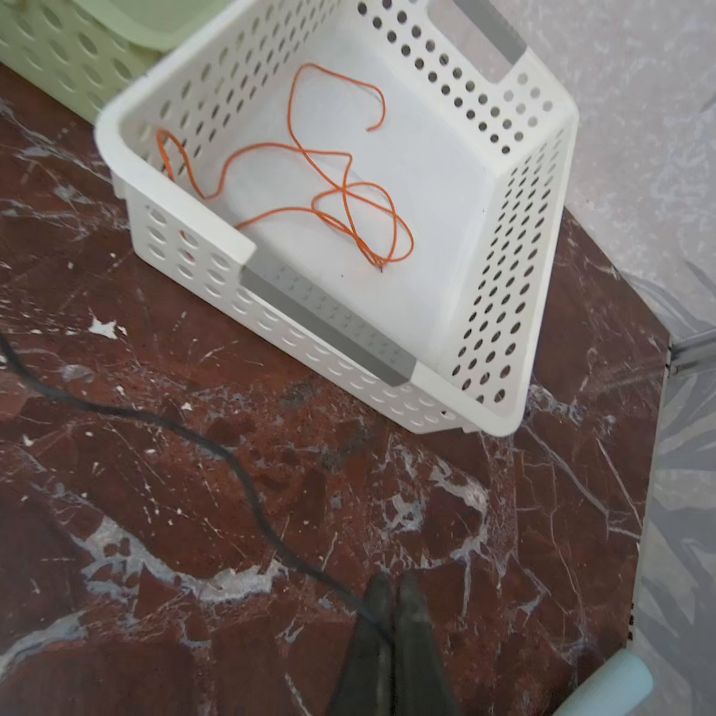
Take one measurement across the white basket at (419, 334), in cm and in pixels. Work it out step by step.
True span ~ 24.5 cm
Edge pixels: (100, 150), (556, 236)
Apparent span = sqrt((556 - 100)**2 + (236 - 150)**2) = 464 px
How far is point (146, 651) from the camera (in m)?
0.172
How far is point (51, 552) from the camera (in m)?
0.166
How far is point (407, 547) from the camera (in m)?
0.245
